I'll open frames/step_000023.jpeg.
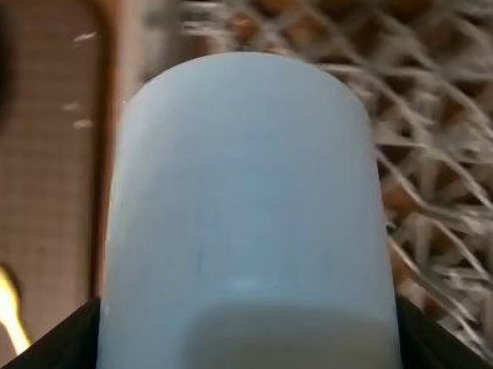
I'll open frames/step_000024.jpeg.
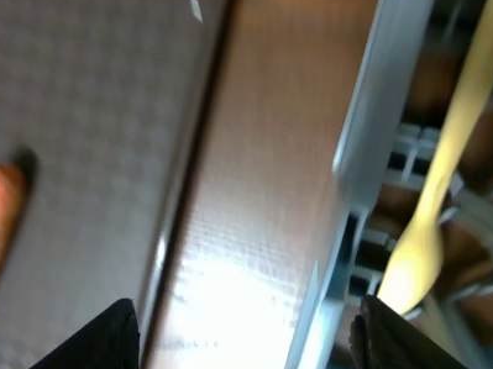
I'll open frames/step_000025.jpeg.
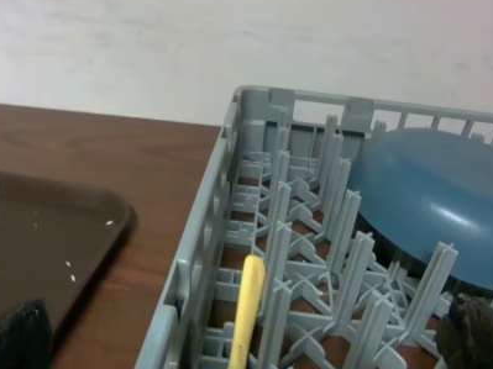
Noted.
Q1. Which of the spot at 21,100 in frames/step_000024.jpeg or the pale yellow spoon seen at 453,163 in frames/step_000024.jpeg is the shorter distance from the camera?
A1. pale yellow spoon seen at 453,163 in frames/step_000024.jpeg

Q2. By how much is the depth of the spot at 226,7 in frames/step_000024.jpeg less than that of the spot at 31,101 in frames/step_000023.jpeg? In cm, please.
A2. 14.0

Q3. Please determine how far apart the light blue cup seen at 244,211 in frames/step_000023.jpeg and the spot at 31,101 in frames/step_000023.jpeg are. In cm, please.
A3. 35.5

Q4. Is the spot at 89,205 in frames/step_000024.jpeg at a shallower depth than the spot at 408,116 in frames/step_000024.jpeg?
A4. No

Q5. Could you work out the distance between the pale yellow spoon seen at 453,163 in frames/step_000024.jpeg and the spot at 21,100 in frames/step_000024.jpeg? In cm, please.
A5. 25.2

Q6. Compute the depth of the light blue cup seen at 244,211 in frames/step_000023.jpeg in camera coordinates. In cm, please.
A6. 7.1

